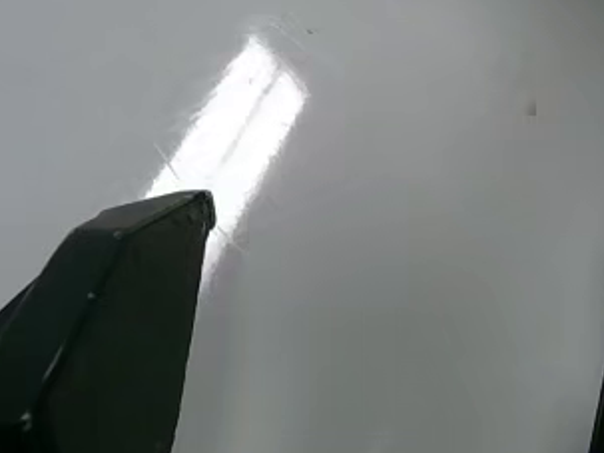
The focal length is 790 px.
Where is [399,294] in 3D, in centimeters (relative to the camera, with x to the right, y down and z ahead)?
(1.8, 1.2, 14.1)

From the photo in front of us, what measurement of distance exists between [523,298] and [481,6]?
70 mm

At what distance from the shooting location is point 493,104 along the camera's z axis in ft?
0.534

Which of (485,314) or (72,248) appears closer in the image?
(72,248)

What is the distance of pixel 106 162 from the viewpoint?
141mm

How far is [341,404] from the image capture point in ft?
0.428

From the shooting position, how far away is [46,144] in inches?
5.53

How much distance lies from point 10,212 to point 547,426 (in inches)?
3.81

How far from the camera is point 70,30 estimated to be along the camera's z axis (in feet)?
0.494

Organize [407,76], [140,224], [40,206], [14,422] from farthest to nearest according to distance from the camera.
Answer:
[407,76] → [40,206] → [140,224] → [14,422]

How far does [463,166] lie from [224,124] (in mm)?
48

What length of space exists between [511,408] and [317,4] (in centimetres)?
9.0

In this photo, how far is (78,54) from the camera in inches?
5.86

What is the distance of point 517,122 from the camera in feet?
0.532

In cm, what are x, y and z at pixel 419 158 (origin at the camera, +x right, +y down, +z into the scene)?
(2.3, -1.3, 15.3)

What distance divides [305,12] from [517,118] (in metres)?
0.050

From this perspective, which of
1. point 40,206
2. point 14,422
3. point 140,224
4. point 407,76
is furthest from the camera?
point 407,76

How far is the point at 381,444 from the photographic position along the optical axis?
0.129 meters

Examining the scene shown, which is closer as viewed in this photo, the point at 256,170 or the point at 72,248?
the point at 72,248

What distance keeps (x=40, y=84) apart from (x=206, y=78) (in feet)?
0.095

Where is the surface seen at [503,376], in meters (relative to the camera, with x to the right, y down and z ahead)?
(0.036, 0.026, 0.138)

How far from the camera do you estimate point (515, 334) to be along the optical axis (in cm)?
14.2
